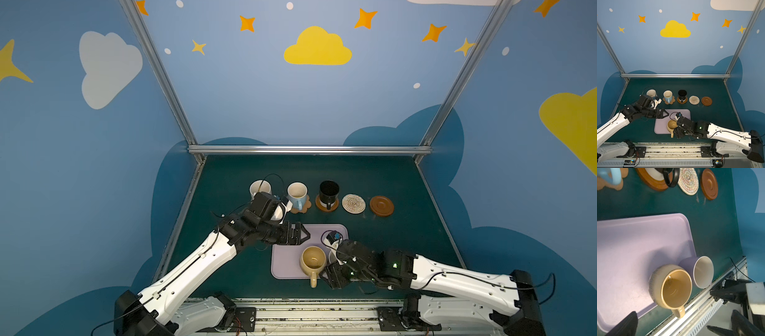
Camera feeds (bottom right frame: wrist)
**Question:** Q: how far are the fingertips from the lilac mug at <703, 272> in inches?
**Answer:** 9.0 inches

